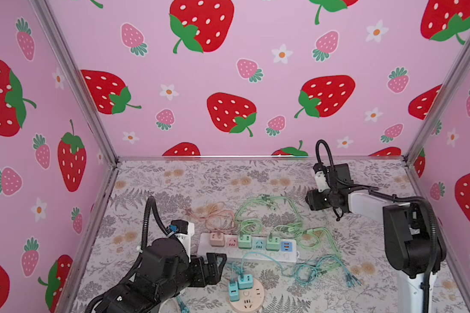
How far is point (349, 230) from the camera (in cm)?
103.1
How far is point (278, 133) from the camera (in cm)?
119.7
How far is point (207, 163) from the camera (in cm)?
123.2
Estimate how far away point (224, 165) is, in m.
1.23
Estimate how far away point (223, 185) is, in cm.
116.1
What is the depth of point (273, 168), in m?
1.21
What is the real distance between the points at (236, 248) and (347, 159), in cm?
59.4
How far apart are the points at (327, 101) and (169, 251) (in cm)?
79.4
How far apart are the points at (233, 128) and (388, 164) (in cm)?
62.7
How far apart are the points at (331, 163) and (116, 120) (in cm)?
77.6
